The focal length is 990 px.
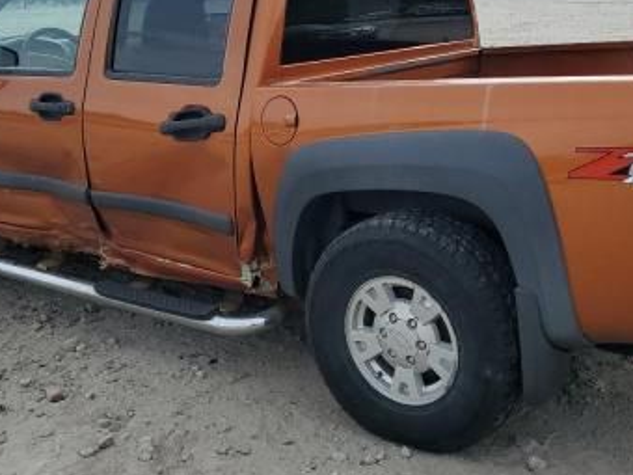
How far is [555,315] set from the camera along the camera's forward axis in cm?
300

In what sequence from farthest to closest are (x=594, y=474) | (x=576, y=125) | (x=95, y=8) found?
1. (x=95, y=8)
2. (x=594, y=474)
3. (x=576, y=125)

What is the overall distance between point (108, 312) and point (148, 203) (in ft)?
3.78

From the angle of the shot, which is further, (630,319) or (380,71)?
(380,71)

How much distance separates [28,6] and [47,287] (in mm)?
1291

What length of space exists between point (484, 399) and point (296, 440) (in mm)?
796

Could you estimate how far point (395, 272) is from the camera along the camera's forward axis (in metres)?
3.29

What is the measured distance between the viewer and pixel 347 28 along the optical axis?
160 inches

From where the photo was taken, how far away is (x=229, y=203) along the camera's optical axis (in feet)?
12.3

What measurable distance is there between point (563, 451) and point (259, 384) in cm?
129

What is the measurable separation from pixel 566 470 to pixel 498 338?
1.92 ft

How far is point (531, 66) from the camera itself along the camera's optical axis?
500 centimetres

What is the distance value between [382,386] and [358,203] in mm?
655

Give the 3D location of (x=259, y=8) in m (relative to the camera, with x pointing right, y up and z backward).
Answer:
(-0.21, 0.86, -3.68)

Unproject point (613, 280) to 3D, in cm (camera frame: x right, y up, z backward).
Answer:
(87, -13, -288)

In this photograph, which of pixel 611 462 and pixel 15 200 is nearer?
pixel 611 462

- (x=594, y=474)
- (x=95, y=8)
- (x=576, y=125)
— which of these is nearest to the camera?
(x=576, y=125)

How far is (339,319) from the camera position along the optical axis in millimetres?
3483

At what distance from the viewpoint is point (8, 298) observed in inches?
206

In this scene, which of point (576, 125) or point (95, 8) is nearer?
point (576, 125)

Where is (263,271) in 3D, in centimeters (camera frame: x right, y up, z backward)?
(-20, -13, -387)

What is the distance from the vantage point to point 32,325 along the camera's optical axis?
488 cm

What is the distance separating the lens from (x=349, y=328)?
11.4 feet
